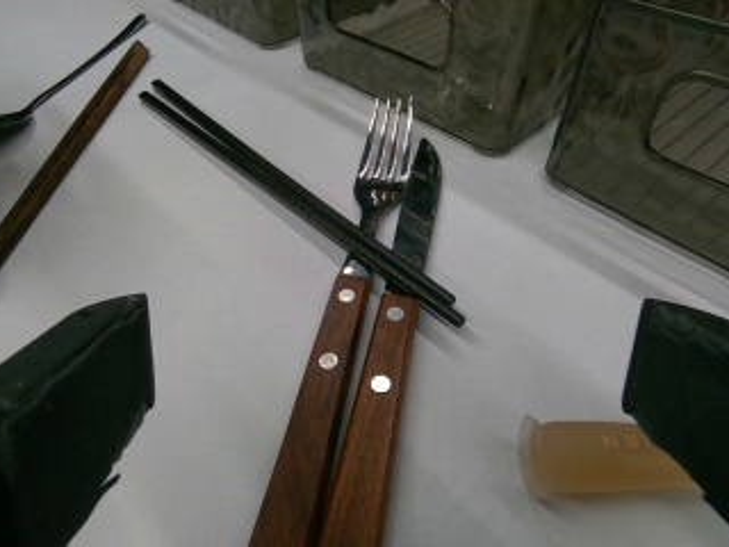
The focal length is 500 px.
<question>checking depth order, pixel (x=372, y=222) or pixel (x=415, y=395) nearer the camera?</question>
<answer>pixel (x=415, y=395)</answer>
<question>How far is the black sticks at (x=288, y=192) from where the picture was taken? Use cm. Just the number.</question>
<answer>21.7</answer>
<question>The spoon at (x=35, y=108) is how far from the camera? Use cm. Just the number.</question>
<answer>28.3</answer>
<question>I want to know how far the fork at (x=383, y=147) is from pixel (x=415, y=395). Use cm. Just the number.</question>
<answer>12.9</answer>
